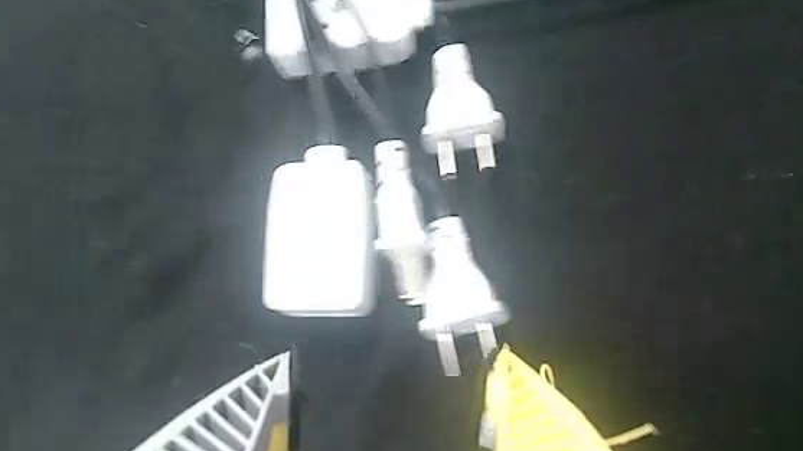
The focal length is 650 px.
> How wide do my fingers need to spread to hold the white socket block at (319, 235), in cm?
3 centimetres
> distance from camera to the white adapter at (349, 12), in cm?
The camera is 22 centimetres from the white adapter at (349, 12).
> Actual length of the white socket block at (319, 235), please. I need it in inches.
Estimated 2 inches.
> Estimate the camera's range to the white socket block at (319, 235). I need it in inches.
The camera is 8 inches from the white socket block at (319, 235).
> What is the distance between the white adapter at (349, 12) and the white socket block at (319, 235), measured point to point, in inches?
They're about 3 inches apart.
